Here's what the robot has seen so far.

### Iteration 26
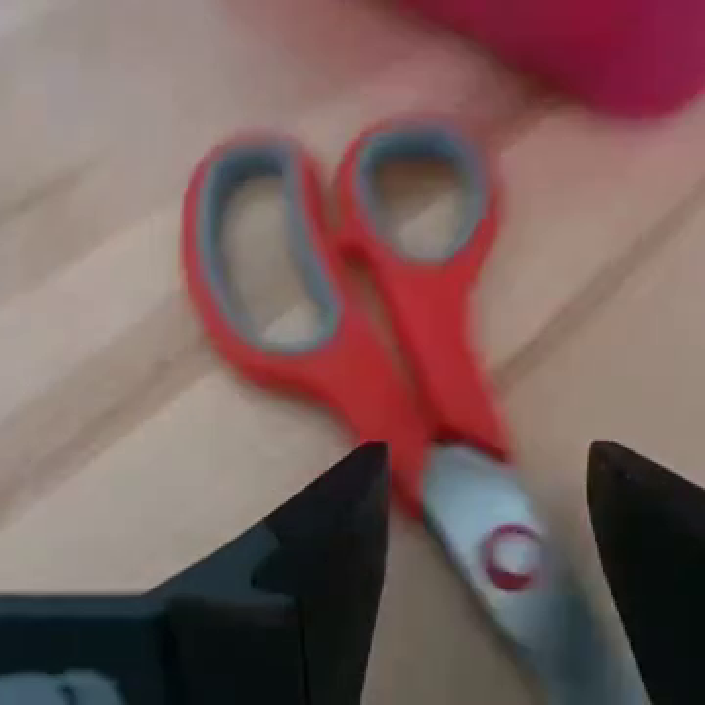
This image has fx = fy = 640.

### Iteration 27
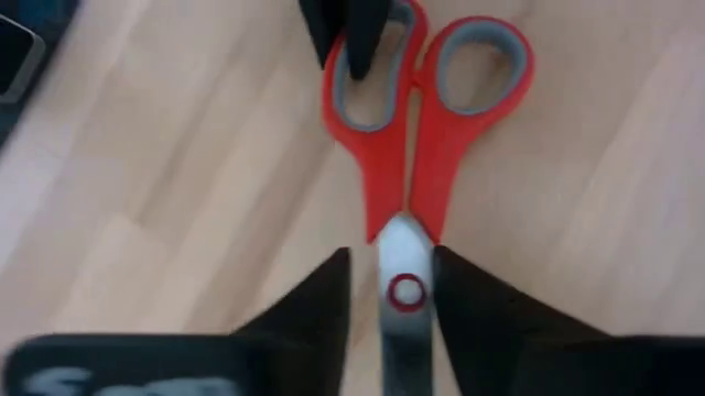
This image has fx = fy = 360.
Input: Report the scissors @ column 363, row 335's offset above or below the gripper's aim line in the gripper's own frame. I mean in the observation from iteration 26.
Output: up: 1.3 centimeters
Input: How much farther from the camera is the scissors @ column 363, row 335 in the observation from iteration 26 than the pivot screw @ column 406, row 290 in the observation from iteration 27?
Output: 4.1 centimeters
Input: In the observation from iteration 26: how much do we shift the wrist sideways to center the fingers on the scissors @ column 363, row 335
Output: left: 2.4 centimeters
